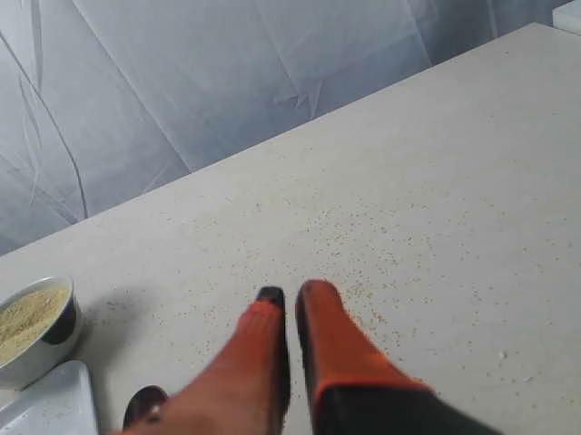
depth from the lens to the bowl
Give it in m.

~0.41 m

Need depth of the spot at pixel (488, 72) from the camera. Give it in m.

~0.58 m

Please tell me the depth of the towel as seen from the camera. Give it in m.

I can't see the towel here.

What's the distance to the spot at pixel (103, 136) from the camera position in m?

~0.83 m

